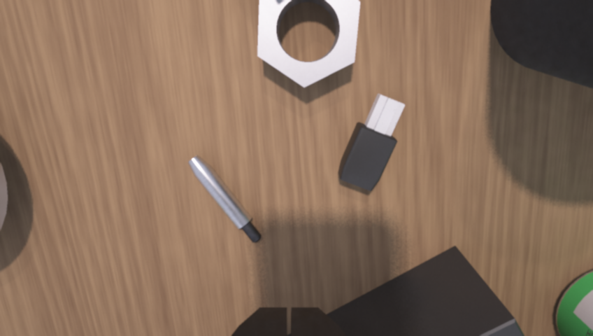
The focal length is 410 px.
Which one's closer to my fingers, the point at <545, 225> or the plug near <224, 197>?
the plug near <224, 197>

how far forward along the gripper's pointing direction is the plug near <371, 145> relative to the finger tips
2.8 inches

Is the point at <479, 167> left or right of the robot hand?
right

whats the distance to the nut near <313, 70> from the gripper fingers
3.7 inches

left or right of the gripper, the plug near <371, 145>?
right

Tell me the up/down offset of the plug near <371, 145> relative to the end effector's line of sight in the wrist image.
1.5 inches up

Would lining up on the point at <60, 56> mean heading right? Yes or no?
no

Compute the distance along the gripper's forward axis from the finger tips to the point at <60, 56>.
3.4 inches

